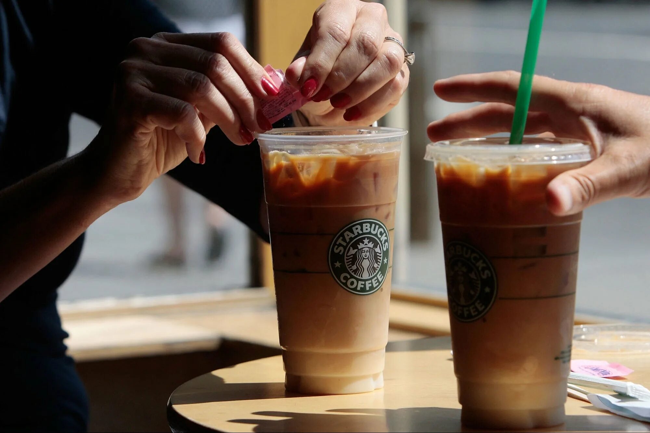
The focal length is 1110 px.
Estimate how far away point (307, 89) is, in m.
0.76
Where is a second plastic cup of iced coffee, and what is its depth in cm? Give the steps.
Position in the image: (509, 277)
Edges: (501, 138), (516, 427)
Size in pixels = sqrt((516 - 501)**2 + (427 - 138)**2) = 289 px
Physical size ~ 17.2 cm
Distance = focal length * physical size / size in pixels = 1110 * 17.2 / 289 = 66.1 cm
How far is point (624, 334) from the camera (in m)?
0.90
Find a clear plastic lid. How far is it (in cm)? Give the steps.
Position in the image: (510, 151)
Edges: (427, 151), (592, 153)
Size in pixels = sqrt((592 - 427)**2 + (153 - 151)**2) = 165 px
Physical size ~ 9.8 cm
Distance = focal length * physical size / size in pixels = 1110 * 9.8 / 165 = 65.9 cm
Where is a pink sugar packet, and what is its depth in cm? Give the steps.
Position in the image: (599, 368)
Edges: (570, 365), (633, 370)
Size in pixels = sqrt((633 - 570)**2 + (370 - 365)**2) = 63 px
Physical size ~ 4.5 cm
Distance = focal length * physical size / size in pixels = 1110 * 4.5 / 63 = 79.3 cm
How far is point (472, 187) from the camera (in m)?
0.66
